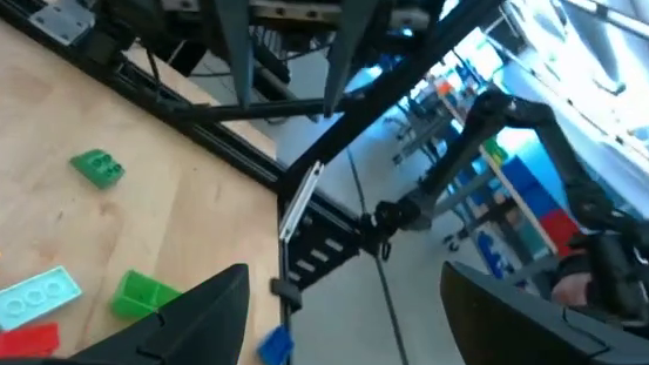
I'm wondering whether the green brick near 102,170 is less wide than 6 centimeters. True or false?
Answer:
True
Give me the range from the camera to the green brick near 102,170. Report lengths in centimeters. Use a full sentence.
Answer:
The green brick near 102,170 is at a depth of 43.3 centimeters.
